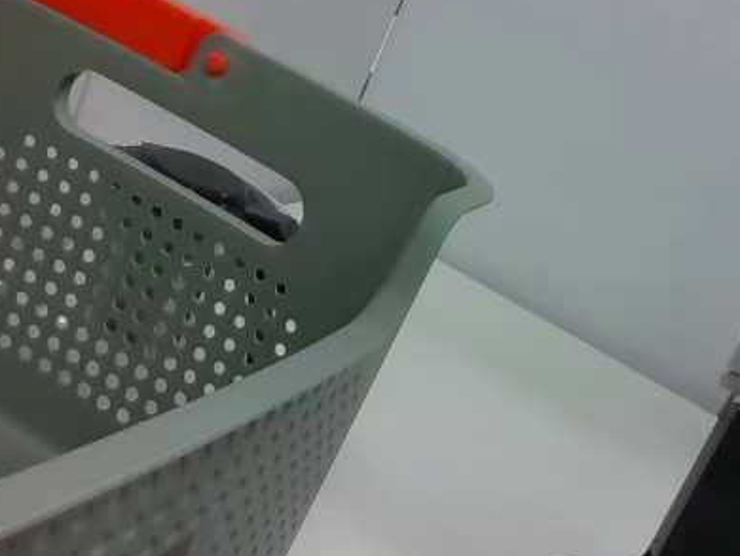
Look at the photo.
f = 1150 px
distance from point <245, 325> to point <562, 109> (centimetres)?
54.7 centimetres.
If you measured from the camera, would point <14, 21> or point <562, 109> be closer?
Point <14, 21>.
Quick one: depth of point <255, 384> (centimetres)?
26.0 centimetres.
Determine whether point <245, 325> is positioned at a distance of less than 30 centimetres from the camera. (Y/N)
N.
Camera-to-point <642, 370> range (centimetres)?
93.0 centimetres.
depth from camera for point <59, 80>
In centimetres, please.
45.4 centimetres.
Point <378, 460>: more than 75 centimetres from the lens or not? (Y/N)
N.
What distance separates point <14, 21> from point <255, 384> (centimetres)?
25.5 centimetres.
